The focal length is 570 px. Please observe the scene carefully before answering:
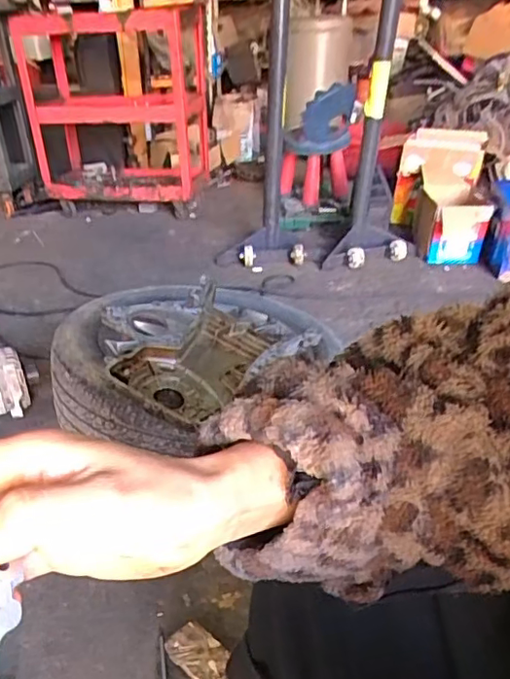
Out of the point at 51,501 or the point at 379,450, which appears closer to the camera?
the point at 51,501

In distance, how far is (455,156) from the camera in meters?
2.657

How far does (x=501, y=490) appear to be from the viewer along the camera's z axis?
1.072 feet

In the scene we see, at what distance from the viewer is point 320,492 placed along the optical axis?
27.2cm

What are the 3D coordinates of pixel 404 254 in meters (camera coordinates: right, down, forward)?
(0.586, -0.300, 2.488)

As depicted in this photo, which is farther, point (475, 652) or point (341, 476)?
point (475, 652)

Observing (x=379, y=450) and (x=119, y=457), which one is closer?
(x=119, y=457)

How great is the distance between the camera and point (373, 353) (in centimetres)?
37.8

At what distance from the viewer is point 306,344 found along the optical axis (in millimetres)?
1188

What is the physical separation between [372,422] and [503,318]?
0.109 metres

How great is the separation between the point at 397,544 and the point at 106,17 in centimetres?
273.4

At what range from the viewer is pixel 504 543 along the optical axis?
32.5cm

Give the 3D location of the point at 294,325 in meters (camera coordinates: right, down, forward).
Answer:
(0.090, -0.019, 1.407)

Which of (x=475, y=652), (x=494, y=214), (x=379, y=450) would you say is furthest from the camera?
(x=494, y=214)

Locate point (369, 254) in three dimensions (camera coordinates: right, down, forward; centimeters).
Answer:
(45.6, -30.8, 253.0)

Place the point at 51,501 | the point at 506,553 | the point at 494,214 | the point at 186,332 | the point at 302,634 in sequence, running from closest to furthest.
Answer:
1. the point at 51,501
2. the point at 506,553
3. the point at 302,634
4. the point at 186,332
5. the point at 494,214

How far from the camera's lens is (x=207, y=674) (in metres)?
0.717

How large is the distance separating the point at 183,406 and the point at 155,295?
1.798 ft

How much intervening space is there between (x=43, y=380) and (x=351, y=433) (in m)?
1.253

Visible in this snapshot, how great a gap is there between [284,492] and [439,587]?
149 mm

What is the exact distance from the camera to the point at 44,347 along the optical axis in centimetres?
159.7

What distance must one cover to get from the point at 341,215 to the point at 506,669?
2.546 metres

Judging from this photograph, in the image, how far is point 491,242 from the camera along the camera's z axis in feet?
7.702
